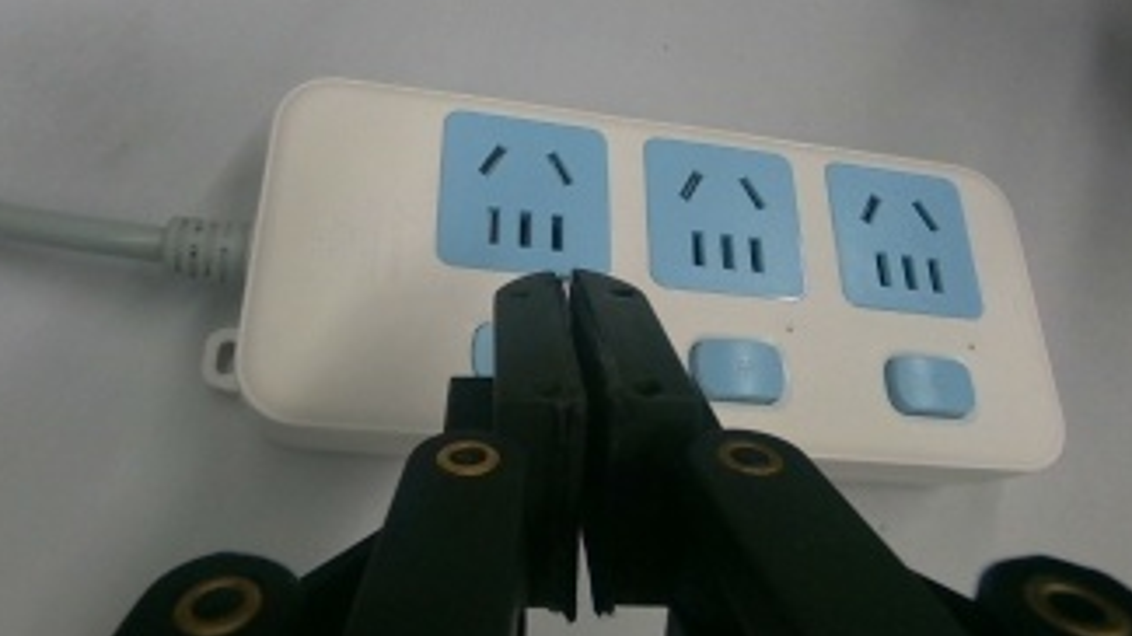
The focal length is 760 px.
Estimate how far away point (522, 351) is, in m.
0.086
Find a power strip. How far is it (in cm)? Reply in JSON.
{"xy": [822, 263], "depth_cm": 15.8}
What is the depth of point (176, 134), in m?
0.176
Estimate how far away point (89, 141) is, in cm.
17.1
